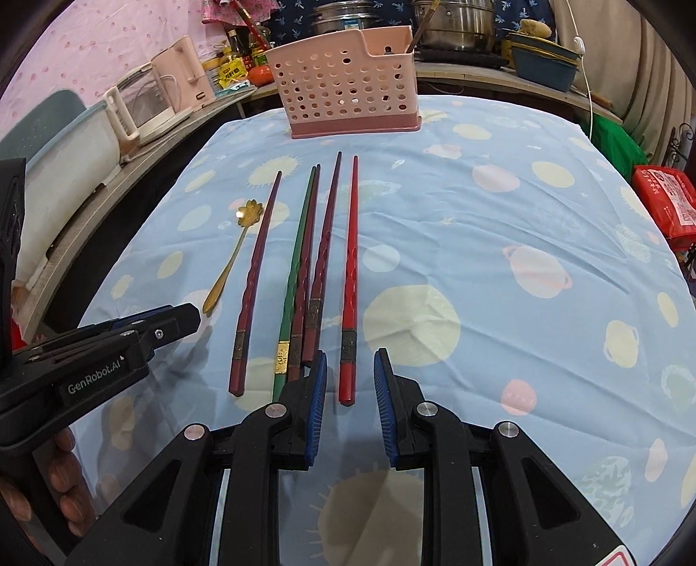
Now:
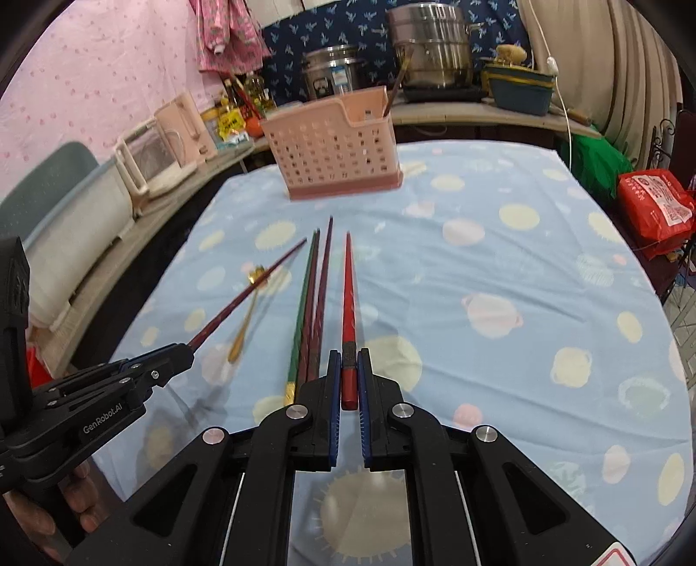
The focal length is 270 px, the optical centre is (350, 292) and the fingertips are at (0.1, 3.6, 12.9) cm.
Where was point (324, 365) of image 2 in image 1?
[329, 318]
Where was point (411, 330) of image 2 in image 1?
[443, 279]
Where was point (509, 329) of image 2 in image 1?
[558, 290]
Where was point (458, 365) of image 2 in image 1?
[505, 327]
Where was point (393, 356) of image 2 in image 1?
[423, 311]
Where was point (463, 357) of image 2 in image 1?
[510, 318]
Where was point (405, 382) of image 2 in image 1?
[439, 346]
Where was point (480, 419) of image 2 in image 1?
[533, 399]
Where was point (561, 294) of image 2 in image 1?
[606, 260]
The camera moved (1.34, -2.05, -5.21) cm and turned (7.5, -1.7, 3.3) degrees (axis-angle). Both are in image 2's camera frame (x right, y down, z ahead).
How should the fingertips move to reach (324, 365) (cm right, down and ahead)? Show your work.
Same point in image 1: (329, 318)
Lens distortion: small
Without the rotation = (329, 318) rotated by (-7.5, 1.7, -3.3) degrees = (339, 355)
Disparity in x = 339 - 324 = 15 px
Pixels from centre = 339 - 350 = -11 px
Depth = (focal length · move right - pixels from centre · move ahead) / disparity = (270 · 1.34 - (-11) · (-5.21)) / 15 = (361.8 - 57.31) / 15 = 304.49 / 15 = 20.3 cm
Right of the camera = (x - centre x) · depth / focal length = (324 - 350) · 20.3 / 270 = -2.0 cm
Down from the camera = (y - centre y) · depth / focal length = (365 - 292) · 20.3 / 270 = 5.5 cm
Offset = (right, down, depth) - fingertips = (-2.0, 5.5, 20.3) - (0.1, 3.6, 12.9) = (-2.1, 1.9, 7.4) cm
Is that point where the fingertips would close? no
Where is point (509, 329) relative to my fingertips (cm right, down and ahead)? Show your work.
Same point in image 1: (558, 290)
Lens distortion: too large to triangulate
Estimated depth ≈ 18.4 cm
Right of the camera ≈ 12.5 cm
Down from the camera ≈ 2.9 cm
Offset = (right, down, depth) - fingertips = (12.5, 2.9, 18.4) - (0.1, 3.6, 12.9) = (12.4, -0.7, 5.5) cm
Is that point where the fingertips would close? no
